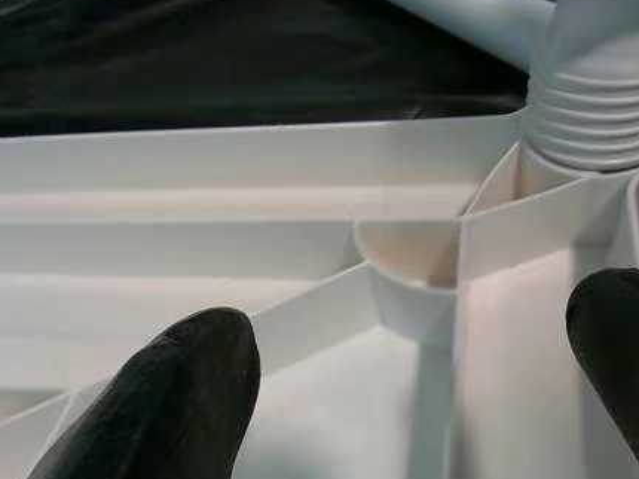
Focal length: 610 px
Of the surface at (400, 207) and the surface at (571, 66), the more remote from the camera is the surface at (400, 207).
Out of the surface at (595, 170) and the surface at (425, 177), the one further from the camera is the surface at (425, 177).
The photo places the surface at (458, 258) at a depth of 18.1 cm.
